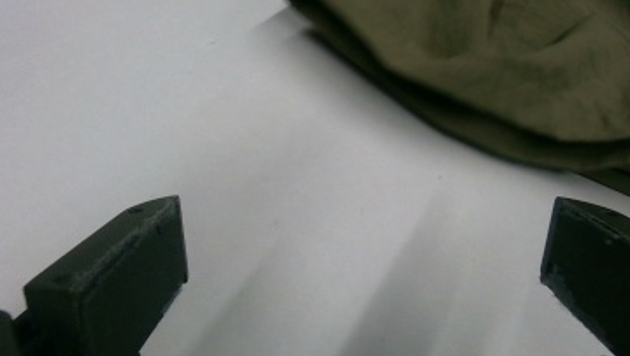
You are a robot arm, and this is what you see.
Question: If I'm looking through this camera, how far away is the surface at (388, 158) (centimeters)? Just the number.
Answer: 16.2

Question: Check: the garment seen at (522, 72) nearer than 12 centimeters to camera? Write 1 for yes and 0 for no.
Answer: 0

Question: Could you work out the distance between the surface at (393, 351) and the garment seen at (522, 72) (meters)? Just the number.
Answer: 0.147

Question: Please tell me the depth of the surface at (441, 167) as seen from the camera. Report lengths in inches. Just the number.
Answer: 6.4

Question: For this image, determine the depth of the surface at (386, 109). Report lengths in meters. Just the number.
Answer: 0.179

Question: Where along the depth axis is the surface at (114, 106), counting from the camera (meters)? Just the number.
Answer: 0.157

